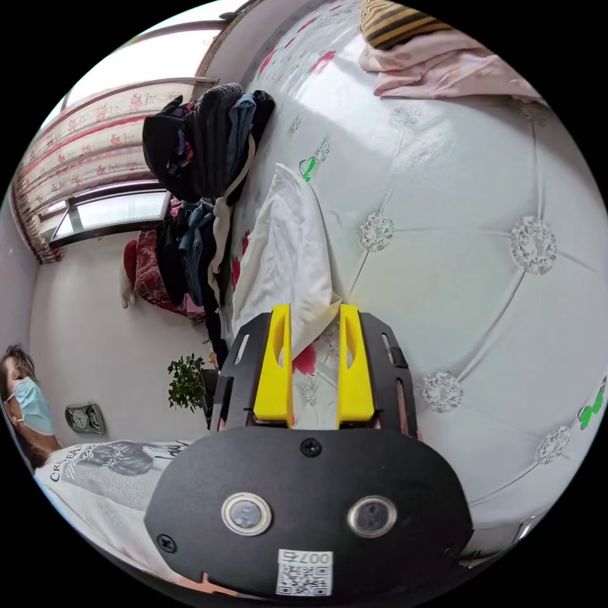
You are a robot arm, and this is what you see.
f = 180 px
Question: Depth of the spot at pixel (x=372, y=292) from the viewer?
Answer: about 145 millimeters

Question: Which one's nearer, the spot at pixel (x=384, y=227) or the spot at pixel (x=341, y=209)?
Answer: the spot at pixel (x=384, y=227)

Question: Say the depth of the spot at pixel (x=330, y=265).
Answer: about 184 millimeters

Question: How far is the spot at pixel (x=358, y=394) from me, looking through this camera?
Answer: about 65 millimeters

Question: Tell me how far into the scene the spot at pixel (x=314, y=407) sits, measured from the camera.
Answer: about 231 millimeters

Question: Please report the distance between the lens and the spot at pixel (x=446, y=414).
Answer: about 92 millimeters

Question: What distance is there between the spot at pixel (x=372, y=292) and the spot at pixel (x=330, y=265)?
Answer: about 59 millimeters

